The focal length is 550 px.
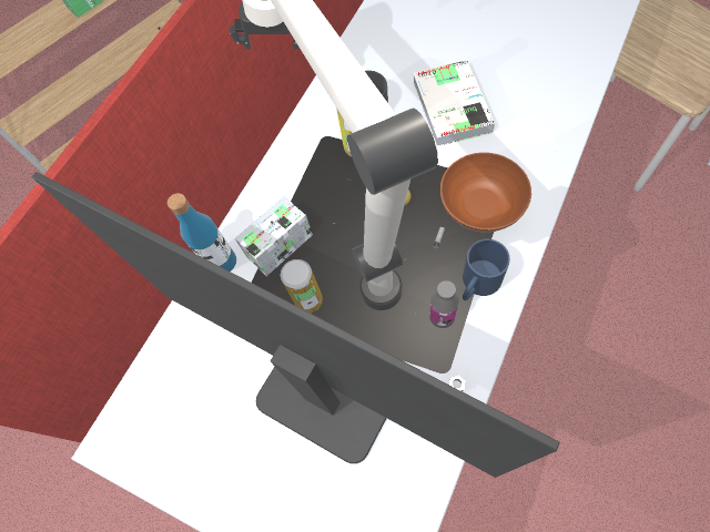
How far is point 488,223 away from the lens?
107.7 cm

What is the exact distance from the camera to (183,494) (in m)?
0.932

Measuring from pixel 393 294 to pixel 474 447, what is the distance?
1.311 feet

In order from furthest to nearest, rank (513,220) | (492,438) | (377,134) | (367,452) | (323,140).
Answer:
(323,140) > (513,220) > (367,452) > (492,438) > (377,134)

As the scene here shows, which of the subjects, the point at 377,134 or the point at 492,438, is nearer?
the point at 377,134

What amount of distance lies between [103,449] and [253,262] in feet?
1.366

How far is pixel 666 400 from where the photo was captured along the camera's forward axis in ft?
5.766

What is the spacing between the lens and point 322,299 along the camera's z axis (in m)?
1.042

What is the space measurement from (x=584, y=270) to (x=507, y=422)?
1661 millimetres

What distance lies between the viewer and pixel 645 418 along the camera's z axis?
5.715ft

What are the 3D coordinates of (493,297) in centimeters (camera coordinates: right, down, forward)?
(25.7, 5.9, 102.1)

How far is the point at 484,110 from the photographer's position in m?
1.160

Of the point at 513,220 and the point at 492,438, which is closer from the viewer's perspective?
the point at 492,438

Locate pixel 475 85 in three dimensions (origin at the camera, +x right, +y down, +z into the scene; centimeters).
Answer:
(26.0, -39.0, 118.8)

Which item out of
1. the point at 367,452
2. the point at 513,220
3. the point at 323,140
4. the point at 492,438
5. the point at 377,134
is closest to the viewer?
the point at 377,134

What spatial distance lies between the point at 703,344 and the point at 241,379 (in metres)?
1.599

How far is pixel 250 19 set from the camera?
92.7 centimetres

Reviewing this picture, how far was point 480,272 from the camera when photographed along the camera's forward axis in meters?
1.039

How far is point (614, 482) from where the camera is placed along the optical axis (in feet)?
5.497

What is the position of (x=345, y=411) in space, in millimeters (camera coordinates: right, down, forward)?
(-16, 250, 952)

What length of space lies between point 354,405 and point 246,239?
14.02 inches

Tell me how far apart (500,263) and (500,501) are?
100.9 cm
